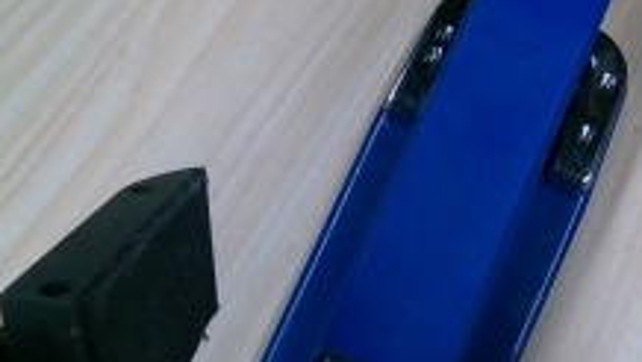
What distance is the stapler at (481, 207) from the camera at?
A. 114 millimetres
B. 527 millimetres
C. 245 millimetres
A
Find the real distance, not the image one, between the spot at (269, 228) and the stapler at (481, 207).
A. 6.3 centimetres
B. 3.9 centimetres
A
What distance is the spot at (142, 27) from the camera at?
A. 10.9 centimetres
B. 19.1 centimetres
B
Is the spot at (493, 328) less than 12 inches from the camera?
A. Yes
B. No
A
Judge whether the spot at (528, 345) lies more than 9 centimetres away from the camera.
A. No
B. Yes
B
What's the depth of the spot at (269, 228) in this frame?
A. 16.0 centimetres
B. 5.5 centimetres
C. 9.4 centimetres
A
